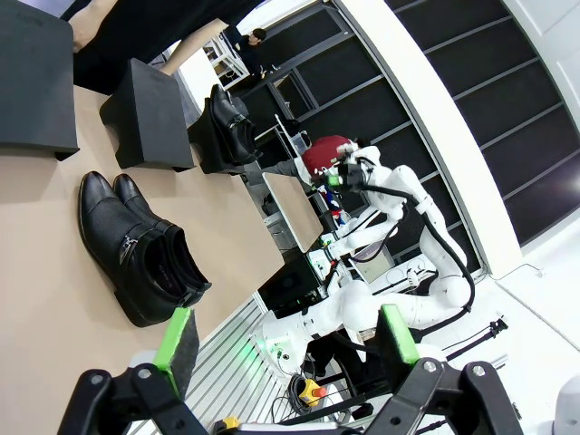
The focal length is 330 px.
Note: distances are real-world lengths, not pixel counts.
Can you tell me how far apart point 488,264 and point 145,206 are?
4772 millimetres

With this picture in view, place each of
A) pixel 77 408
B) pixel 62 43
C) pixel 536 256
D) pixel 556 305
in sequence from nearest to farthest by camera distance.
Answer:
pixel 77 408
pixel 62 43
pixel 556 305
pixel 536 256

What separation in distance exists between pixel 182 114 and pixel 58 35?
0.420 metres

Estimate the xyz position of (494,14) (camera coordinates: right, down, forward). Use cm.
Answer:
(307.1, -311.1, 351.9)

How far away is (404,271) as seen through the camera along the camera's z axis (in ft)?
11.452

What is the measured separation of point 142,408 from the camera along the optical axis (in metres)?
0.087

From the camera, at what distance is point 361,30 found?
13.726ft

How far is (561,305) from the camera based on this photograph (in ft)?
7.955

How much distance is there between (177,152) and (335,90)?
14.214 ft

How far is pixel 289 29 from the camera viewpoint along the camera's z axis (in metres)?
4.519

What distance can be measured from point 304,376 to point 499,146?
14.043ft

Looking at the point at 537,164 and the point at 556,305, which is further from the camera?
the point at 537,164

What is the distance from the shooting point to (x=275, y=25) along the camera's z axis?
14.972ft

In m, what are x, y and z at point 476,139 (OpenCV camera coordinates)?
(2.579, -1.152, 3.939)

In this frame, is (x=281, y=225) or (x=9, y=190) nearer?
(x=9, y=190)

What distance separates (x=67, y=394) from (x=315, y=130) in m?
4.799

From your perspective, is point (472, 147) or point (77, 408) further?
point (472, 147)

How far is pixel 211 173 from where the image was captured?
3.377 feet

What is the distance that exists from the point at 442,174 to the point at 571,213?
7.265ft

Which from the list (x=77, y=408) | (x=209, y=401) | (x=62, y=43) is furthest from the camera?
(x=209, y=401)

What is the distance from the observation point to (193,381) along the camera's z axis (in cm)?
68.9

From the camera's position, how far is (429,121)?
13.433 ft

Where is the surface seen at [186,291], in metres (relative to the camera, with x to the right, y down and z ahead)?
(-0.156, 0.104, 0.474)
